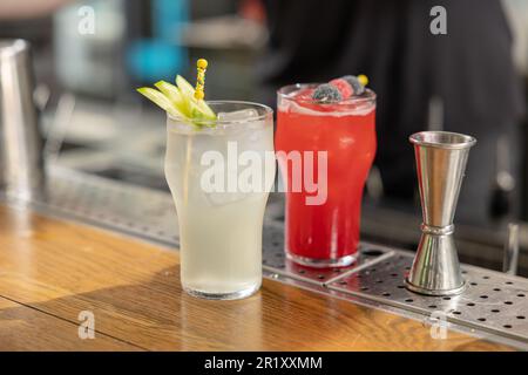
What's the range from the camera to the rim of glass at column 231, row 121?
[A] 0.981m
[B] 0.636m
A
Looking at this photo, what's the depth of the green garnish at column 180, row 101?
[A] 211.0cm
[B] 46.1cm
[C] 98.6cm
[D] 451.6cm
C
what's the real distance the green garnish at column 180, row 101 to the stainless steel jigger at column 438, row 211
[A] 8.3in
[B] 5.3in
A
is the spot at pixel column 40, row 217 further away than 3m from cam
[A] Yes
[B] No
B
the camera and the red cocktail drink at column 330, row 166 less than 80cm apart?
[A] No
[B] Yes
A
